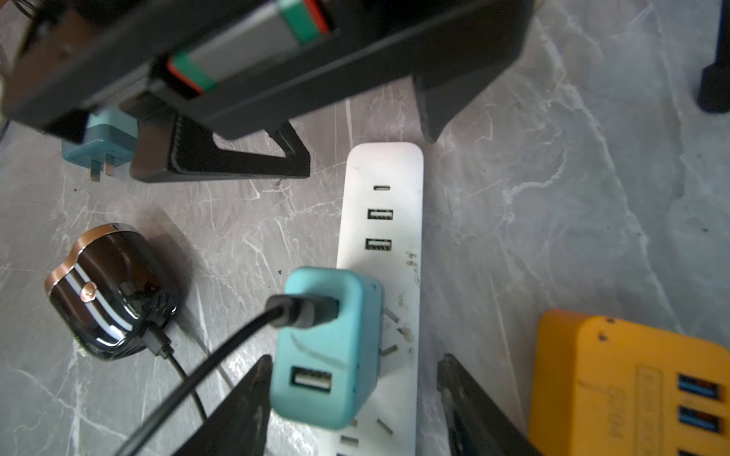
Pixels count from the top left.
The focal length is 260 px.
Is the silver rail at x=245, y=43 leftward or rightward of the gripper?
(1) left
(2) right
(1)
